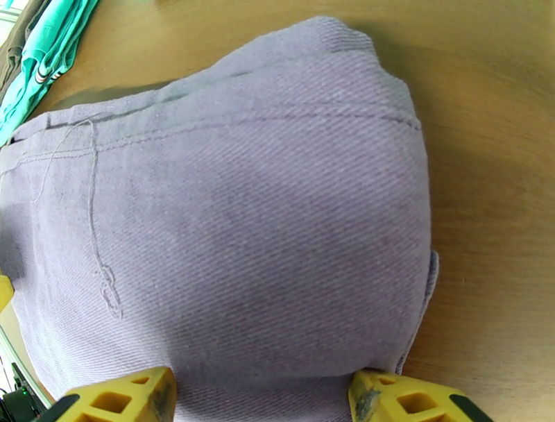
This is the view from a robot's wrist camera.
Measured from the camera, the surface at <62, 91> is 183 mm away.
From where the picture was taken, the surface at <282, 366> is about 77 mm away.
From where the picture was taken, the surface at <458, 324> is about 85 mm away.
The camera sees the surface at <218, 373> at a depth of 83 mm.
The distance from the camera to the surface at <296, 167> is 72 mm.
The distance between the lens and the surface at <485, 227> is 80 mm.
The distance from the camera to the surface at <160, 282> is 89 mm.
